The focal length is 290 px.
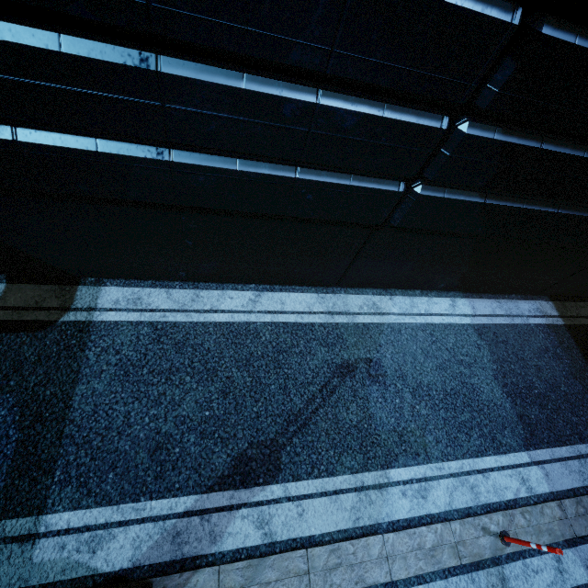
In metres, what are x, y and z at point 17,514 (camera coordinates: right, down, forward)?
(-3.59, 2.88, 3.83)

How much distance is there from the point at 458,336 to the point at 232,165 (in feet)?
20.7

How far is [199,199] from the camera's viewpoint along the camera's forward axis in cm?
394

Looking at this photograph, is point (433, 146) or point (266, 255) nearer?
point (433, 146)

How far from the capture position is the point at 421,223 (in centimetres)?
480

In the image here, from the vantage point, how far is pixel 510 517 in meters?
5.19

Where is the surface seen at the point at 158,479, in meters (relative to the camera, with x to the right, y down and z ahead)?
(-2.00, 2.73, 4.34)

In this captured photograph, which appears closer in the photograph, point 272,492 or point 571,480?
point 272,492

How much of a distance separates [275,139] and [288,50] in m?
0.83

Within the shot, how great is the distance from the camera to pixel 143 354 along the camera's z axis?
5.16m

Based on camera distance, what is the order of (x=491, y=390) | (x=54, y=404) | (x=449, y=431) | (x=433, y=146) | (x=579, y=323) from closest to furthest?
1. (x=433, y=146)
2. (x=54, y=404)
3. (x=449, y=431)
4. (x=491, y=390)
5. (x=579, y=323)

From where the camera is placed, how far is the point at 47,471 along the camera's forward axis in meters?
4.10

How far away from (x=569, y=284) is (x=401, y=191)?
705 cm

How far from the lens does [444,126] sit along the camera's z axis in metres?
3.38

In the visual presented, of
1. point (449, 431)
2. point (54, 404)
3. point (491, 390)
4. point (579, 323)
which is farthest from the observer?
point (579, 323)

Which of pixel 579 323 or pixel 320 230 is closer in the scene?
pixel 320 230

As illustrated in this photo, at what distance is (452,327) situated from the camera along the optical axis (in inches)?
278

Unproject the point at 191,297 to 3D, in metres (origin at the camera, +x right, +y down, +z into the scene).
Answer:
(-2.05, 0.06, 5.89)

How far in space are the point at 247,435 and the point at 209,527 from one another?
4.23ft

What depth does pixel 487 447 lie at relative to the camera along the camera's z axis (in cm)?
576

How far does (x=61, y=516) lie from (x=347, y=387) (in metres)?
4.66

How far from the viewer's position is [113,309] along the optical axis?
5.42 meters

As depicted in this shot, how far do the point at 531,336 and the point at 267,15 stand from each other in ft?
28.8
